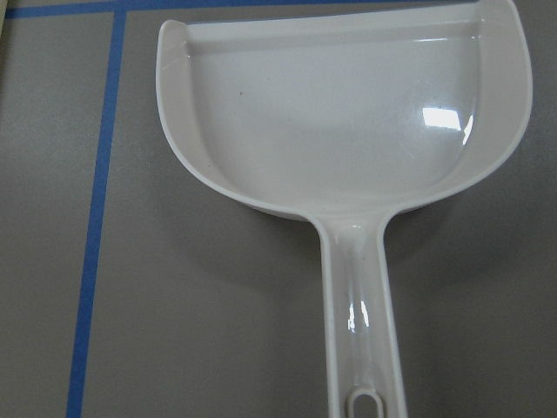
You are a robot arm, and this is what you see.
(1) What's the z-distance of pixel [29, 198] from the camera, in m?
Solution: About 0.289 m from the camera.
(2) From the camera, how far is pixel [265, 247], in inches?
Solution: I'd say 10.5 in.
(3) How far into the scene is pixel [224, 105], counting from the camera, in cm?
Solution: Roughly 28.8 cm from the viewpoint.
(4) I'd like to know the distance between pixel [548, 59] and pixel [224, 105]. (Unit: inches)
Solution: I get 9.0 in.
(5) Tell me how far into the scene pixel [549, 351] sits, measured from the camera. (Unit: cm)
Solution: Roughly 24.0 cm.
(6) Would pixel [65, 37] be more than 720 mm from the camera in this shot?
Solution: Nope.
